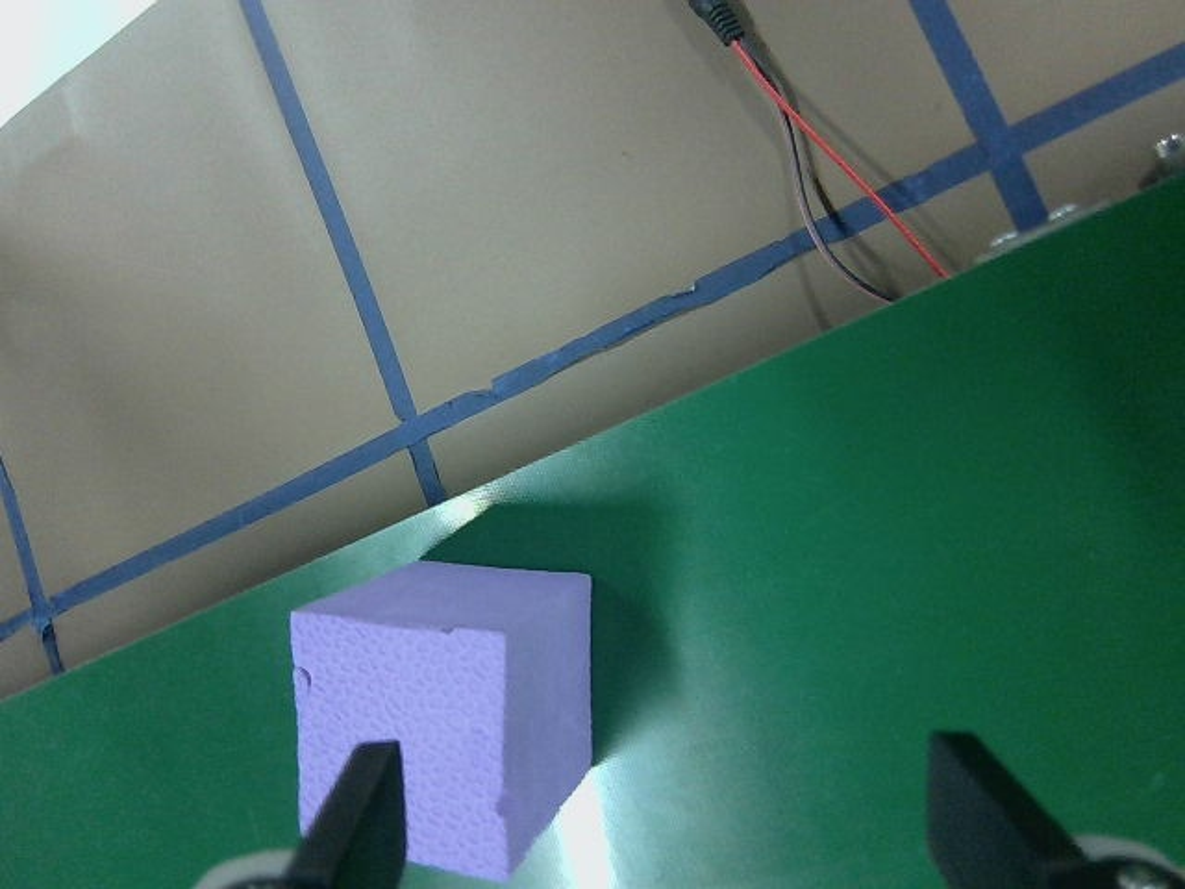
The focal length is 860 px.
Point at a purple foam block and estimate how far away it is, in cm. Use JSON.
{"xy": [445, 734], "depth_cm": 21.1}
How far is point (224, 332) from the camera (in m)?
0.39
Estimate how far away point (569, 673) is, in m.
0.24
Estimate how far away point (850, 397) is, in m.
0.23
